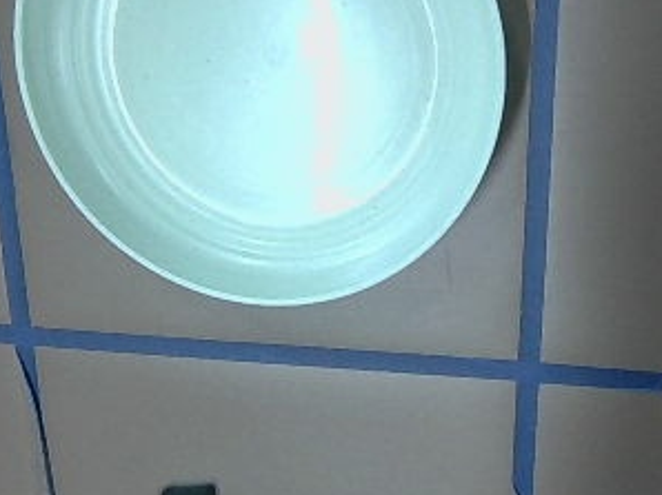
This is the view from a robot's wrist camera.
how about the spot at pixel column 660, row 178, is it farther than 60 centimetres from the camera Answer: no
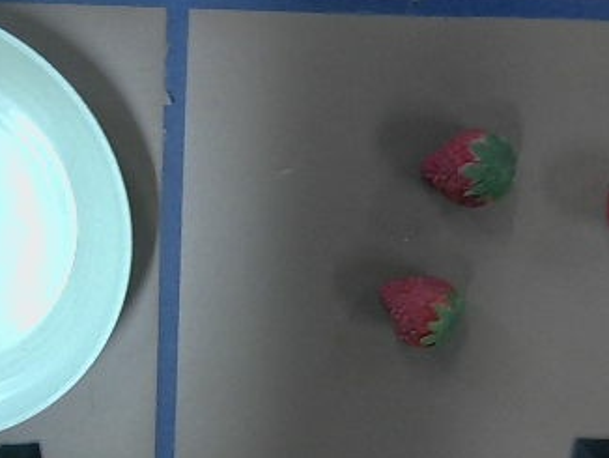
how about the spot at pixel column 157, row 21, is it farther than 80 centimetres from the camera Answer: no
